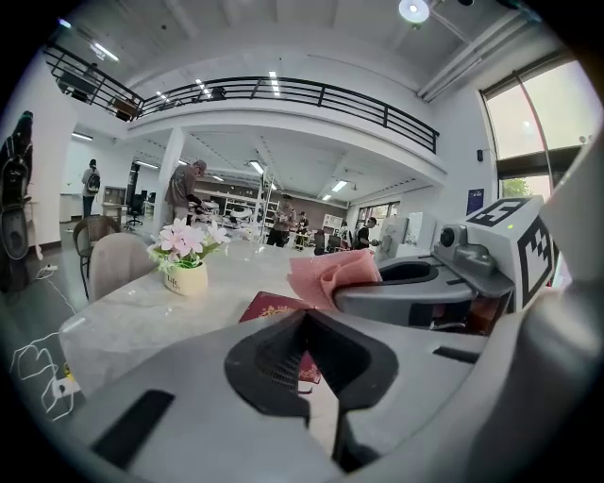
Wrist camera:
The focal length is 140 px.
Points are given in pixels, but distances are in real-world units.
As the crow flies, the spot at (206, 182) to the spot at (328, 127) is 16.7 ft.
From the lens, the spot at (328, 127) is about 6.3 ft away.
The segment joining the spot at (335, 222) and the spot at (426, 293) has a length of 16.1 ft.
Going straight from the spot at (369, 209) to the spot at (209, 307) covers 16.5 ft.
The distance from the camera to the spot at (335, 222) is 15.8 ft.
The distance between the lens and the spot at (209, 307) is 1.0 ft.
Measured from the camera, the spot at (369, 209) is 14.8 ft away.
